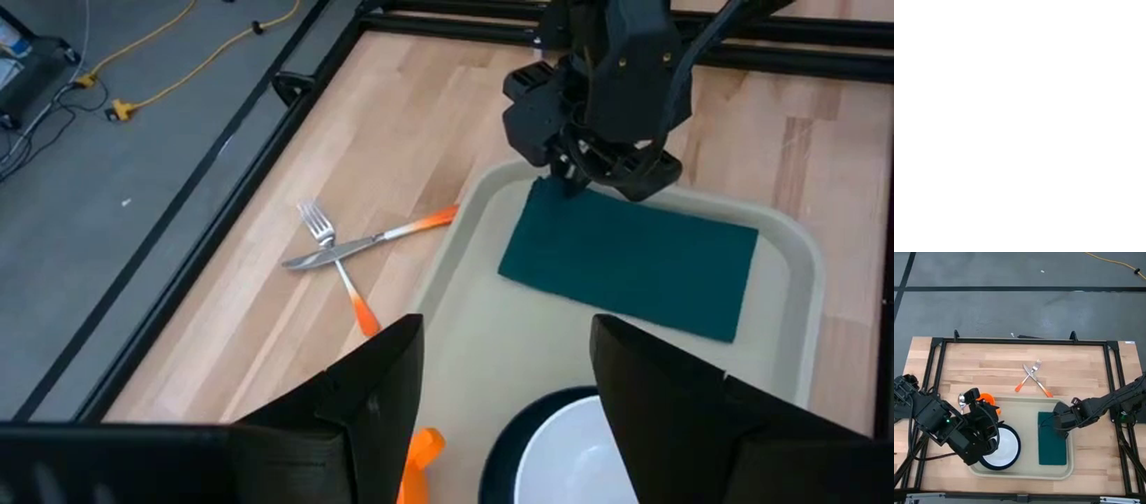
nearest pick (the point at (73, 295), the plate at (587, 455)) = The plate at (587, 455)
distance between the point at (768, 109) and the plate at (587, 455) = 45 centimetres
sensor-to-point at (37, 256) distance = 204 centimetres
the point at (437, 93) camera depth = 66 centimetres
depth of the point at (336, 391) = 7 centimetres
